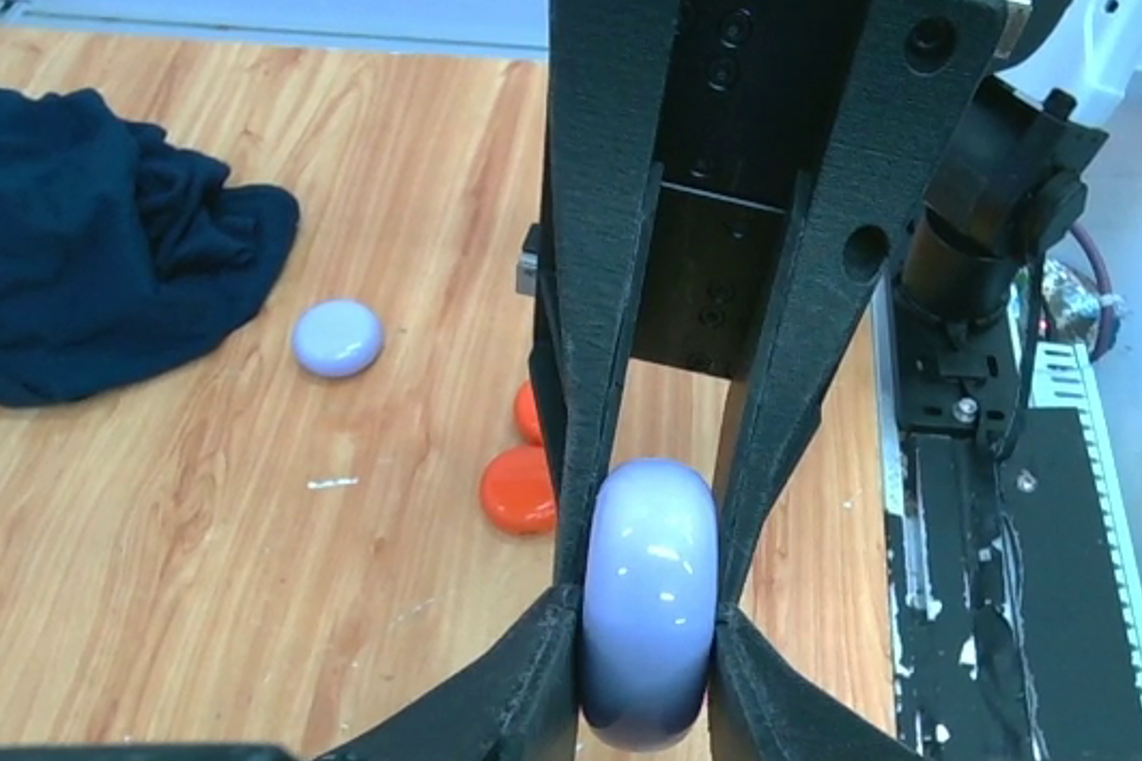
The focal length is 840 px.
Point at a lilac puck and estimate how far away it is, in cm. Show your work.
Position in the image: (654, 534)
Opposite edges: (642, 750), (658, 460)
Span in the image = √((658 − 642)² + (750 − 460)²) = 290 px
Real span ≈ 4.5 cm
Depth = focal length × real span ÷ span in the image = 840 × 4.5 ÷ 290 = 13.0 cm
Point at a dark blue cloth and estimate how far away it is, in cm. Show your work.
Position in the image: (104, 254)
Opposite edges: (121, 121), (121, 383)
Span in the image = 383 − 121 = 262 px
Real span ≈ 14.4 cm
Depth = focal length × real span ÷ span in the image = 840 × 14.4 ÷ 262 = 46.2 cm
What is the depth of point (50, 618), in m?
0.409
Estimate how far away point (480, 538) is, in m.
0.435
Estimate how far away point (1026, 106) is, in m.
0.374
